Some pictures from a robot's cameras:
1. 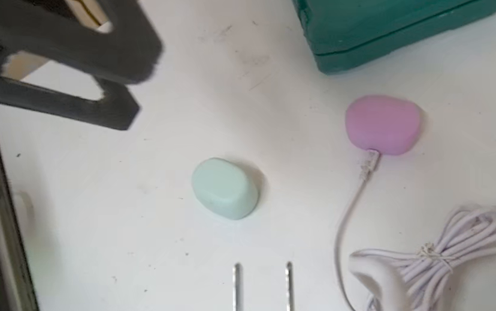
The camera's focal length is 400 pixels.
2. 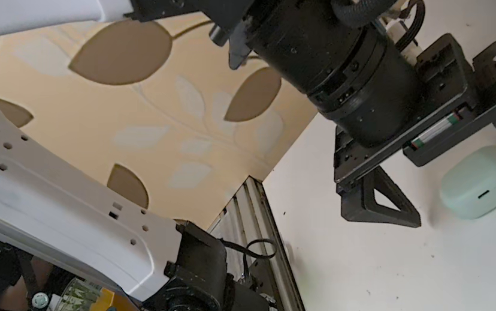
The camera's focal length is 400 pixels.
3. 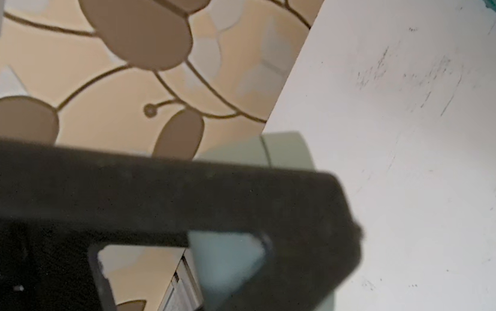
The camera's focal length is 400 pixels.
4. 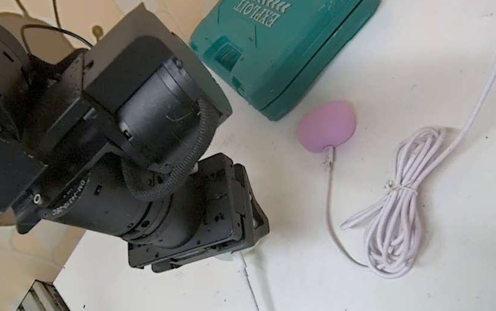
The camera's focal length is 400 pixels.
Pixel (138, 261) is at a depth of 31.1 centimeters.
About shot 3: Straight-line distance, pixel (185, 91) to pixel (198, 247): 47.2 centimeters.
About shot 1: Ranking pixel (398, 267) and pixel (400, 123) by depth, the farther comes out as pixel (400, 123).
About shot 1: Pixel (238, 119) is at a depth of 40.1 centimeters.
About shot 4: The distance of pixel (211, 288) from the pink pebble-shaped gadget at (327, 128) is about 19.6 centimeters.
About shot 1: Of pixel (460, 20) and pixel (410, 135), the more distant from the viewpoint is pixel (460, 20).
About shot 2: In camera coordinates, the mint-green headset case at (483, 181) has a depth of 29.6 centimeters.
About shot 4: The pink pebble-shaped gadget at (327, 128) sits 42.6 centimeters from the camera.
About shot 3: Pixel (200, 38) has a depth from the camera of 52.0 centimeters.
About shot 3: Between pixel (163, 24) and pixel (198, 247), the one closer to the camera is pixel (198, 247).
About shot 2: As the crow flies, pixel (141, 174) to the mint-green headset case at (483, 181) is 52.8 centimeters.
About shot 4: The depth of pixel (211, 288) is 40.6 centimeters.
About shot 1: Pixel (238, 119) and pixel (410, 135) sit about 16.0 centimeters from each other.
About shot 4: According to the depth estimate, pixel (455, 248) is 27.9 centimeters from the camera.
